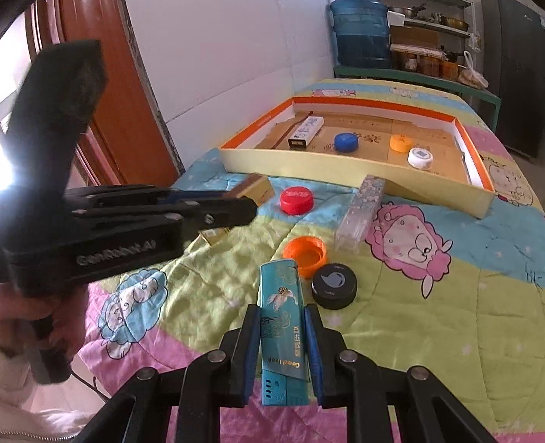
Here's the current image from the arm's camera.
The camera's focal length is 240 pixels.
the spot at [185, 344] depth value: 5 in
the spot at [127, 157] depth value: 10 in
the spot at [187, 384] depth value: 2 in
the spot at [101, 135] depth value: 8 in
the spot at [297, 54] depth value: 23 in
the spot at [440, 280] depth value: 5 in
